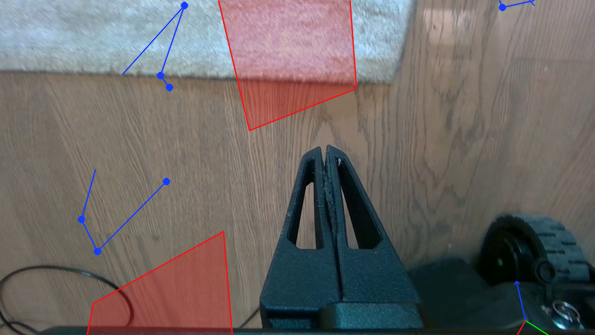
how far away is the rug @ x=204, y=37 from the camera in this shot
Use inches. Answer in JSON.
{"estimate_in": 14.9}

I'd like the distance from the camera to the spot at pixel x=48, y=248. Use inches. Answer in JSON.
{"estimate_in": 22.2}

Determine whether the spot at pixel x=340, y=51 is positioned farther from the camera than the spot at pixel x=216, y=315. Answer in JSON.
{"estimate": false}

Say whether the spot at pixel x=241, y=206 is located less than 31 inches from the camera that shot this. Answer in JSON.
{"estimate": true}

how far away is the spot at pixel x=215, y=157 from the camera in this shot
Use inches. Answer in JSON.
{"estimate_in": 18.2}

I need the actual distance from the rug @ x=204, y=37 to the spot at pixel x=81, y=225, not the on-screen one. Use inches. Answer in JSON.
{"estimate_in": 16.1}

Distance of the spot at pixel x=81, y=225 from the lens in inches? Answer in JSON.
{"estimate_in": 21.1}

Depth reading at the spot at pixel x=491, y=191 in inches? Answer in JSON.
{"estimate_in": 18.7}

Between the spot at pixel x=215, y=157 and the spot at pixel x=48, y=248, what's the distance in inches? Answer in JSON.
{"estimate_in": 15.6}

